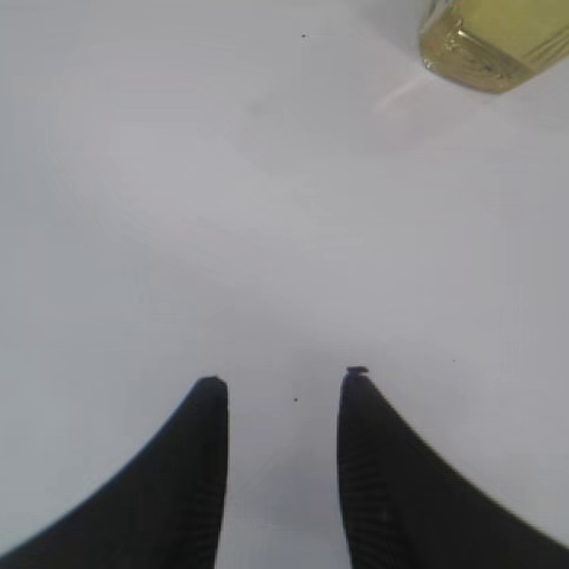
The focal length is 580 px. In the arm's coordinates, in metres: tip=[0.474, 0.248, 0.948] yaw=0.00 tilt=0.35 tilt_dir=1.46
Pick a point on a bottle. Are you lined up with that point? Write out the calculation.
Bottle: pixel (510, 40)
Spot straight below the gripper: (263, 318)
Error right in the image ≈ 0.105 m
Error up in the image ≈ 0.128 m
Image right, in the arm's axes = (cos(yaw), sin(yaw)) = (cos(0.00), sin(0.00)) = (1.000, 0.000)
Image up, in the arm's axes = (-sin(yaw), cos(yaw)) = (0.000, 1.000)
Move = error right · image right + error up · image up = 0.105 · (1.000, 0.000) + 0.128 · (0.000, 1.000) = (0.105, 0.128) m
Goal = tip + move = (0.474, 0.248) + (0.105, 0.128) = (0.579, 0.376) m
Length of the move = √(0.105² + 0.128²) = 0.166 m
Lined up (within 0.02 m)? 0.166 ≥ 0.02, so no
